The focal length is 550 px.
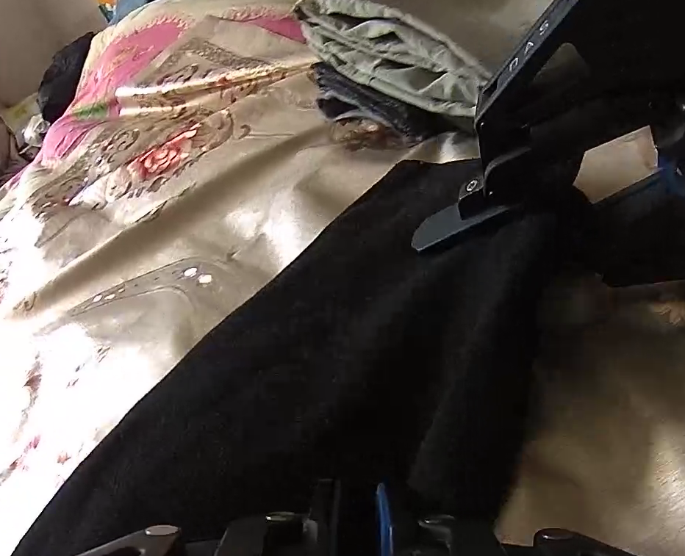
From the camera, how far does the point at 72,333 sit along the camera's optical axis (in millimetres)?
332

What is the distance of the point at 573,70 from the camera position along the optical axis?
141 millimetres

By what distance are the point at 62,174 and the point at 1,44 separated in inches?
63.74

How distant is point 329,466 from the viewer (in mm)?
147

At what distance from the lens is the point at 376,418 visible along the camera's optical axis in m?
0.154

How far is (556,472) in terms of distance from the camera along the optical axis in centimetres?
14.6

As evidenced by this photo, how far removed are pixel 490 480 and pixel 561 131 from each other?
0.346ft

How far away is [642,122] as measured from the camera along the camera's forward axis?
0.479 feet

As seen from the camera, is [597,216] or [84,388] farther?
[84,388]

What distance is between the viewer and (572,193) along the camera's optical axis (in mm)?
175

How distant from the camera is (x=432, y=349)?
0.164 metres

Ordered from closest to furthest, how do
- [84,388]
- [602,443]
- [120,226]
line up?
[602,443], [84,388], [120,226]

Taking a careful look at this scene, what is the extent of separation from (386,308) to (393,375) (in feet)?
0.078

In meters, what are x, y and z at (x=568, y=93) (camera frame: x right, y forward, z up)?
(0.064, 0.144, 0.056)

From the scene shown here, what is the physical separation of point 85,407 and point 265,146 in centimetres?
24.3

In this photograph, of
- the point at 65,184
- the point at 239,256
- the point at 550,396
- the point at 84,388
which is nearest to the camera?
the point at 550,396

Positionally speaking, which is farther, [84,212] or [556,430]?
[84,212]

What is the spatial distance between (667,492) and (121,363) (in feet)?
0.838

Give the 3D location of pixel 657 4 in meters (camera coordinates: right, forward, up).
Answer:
(0.080, 0.113, 0.075)

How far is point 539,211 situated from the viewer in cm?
17.7

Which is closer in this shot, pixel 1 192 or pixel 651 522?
pixel 651 522

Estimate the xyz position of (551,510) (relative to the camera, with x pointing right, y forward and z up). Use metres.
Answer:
(0.059, 0.136, -0.064)

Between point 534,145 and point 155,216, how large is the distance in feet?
1.082
